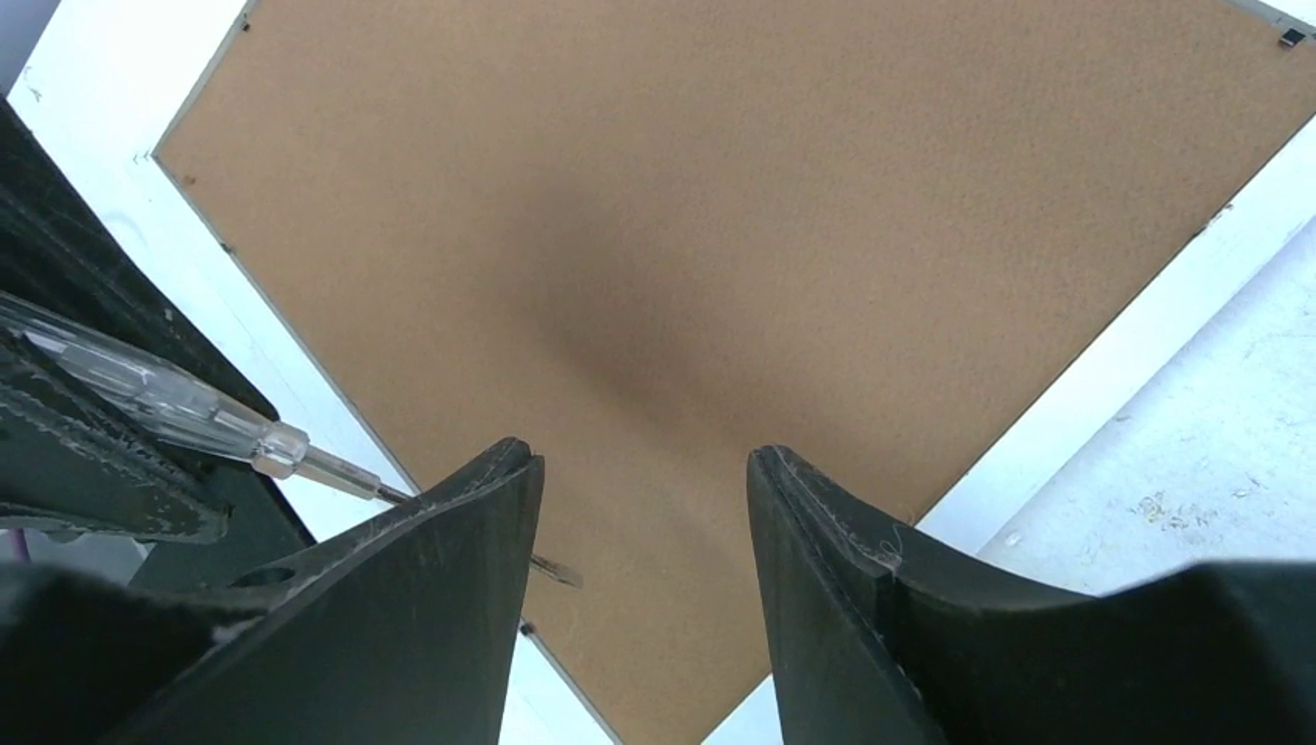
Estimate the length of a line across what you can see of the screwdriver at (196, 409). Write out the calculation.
Real size ~ 1.1 cm
Edges: (179, 445), (209, 385)
Size in pixels = sqrt((209 - 179)**2 + (445 - 385)**2) = 67 px
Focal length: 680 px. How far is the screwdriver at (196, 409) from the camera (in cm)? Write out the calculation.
Distance from the camera = focal length * real size / size in pixels = 680 * 1.1 / 67 = 11.2 cm
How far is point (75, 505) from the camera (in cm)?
11.0
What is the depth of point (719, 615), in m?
0.235
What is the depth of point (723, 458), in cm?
23.9
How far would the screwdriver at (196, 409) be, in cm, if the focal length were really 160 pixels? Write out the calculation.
Distance from the camera = focal length * real size / size in pixels = 160 * 1.1 / 67 = 2.6 cm
